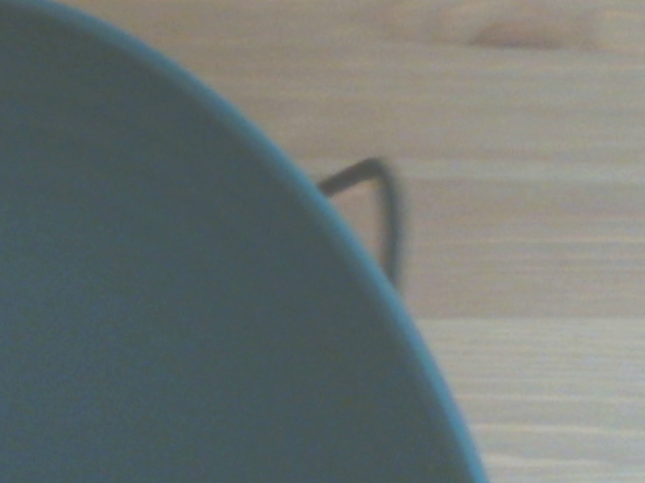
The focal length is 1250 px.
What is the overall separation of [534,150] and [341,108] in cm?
6.8

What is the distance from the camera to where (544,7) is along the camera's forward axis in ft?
1.438

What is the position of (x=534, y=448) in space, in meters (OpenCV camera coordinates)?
(0.065, 0.064, 0.396)

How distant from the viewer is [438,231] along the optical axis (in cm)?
40.6

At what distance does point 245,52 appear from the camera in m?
0.403

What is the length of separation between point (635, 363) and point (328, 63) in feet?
0.456

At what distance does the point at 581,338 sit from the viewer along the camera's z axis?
41.1cm

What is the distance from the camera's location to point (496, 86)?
42.6cm

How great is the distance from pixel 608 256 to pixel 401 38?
99 mm

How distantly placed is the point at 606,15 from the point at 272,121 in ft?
0.430

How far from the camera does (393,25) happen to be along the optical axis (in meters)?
0.420

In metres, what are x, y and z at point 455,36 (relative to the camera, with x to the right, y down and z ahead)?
(0.045, -0.070, 0.426)

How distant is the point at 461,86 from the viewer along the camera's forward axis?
422mm

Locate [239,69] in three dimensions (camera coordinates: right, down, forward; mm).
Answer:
(-27, -56, 401)

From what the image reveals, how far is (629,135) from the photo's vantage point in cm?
43.5

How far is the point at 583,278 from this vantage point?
0.417 meters

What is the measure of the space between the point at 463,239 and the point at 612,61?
0.089 meters

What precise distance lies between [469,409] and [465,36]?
0.415 feet
